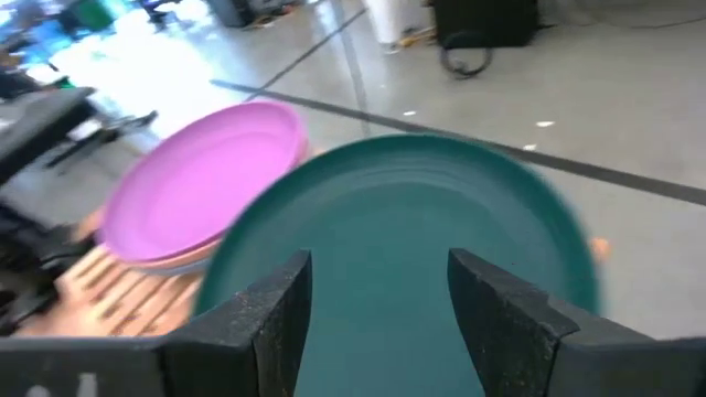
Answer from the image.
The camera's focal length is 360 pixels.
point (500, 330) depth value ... 7.6 centimetres
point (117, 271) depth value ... 34.5 centimetres
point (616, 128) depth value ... 147.8 centimetres
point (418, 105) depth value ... 205.5 centimetres
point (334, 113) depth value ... 222.0 centimetres
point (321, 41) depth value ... 301.1 centimetres
